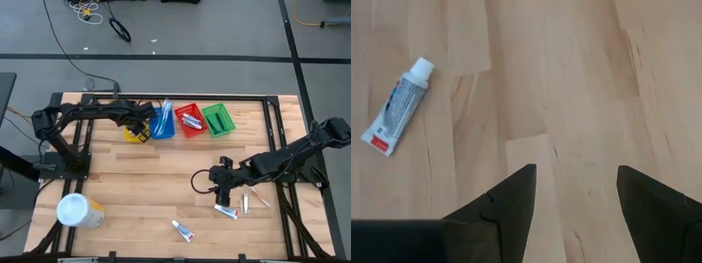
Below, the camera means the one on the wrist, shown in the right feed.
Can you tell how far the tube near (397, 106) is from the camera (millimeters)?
230mm
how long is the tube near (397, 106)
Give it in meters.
0.101m
